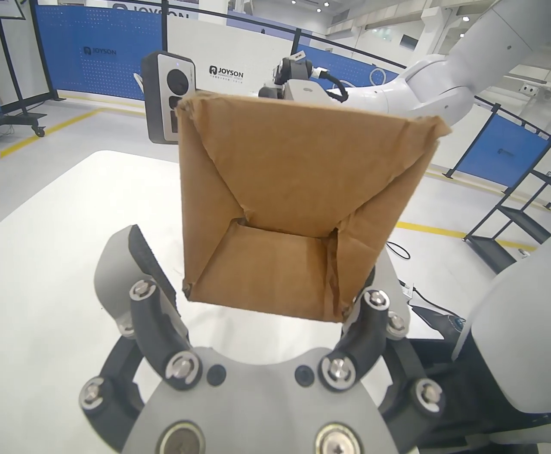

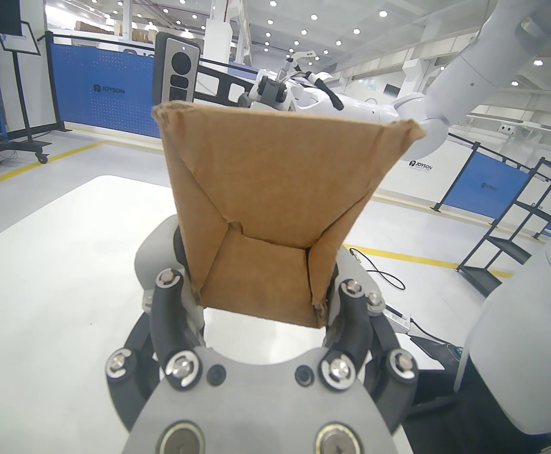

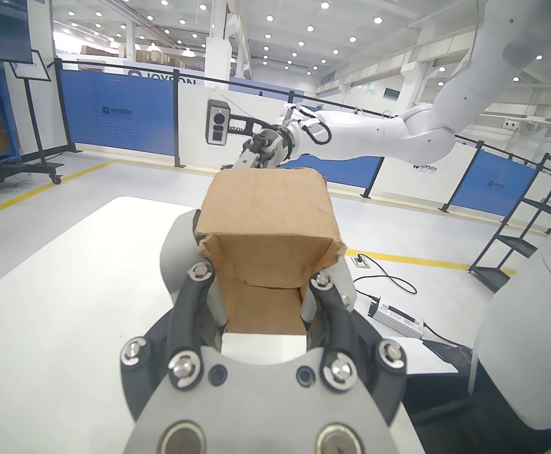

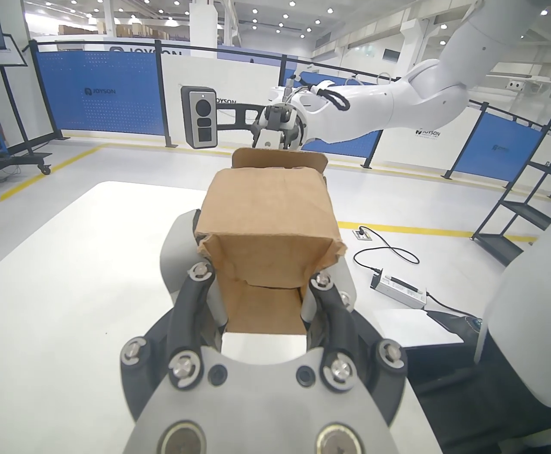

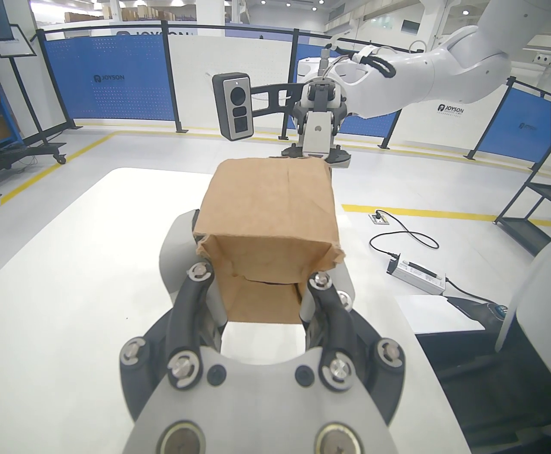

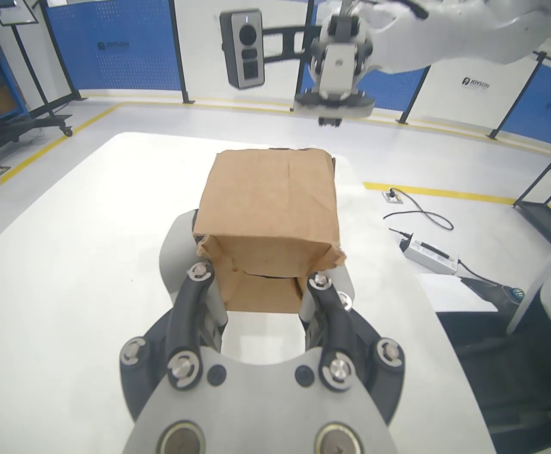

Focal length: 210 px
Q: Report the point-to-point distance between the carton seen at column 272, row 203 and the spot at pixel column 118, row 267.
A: Roughly 23.7 cm
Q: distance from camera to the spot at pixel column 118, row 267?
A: Roughly 24.8 cm
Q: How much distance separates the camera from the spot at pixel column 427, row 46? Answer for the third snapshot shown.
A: Roughly 389.9 cm
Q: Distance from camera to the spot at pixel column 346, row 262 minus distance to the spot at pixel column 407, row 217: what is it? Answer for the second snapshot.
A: Roughly -254.7 cm
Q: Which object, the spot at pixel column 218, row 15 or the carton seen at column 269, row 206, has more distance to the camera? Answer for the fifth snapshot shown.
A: The spot at pixel column 218, row 15
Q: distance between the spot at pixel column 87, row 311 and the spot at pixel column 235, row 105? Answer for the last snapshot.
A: Roughly 295.2 cm
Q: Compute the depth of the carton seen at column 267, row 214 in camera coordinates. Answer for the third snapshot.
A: Roughly 10.4 cm
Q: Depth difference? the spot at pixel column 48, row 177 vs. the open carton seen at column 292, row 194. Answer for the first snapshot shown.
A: Roughly 121.5 cm
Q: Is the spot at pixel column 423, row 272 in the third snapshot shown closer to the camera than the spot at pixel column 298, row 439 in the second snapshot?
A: No
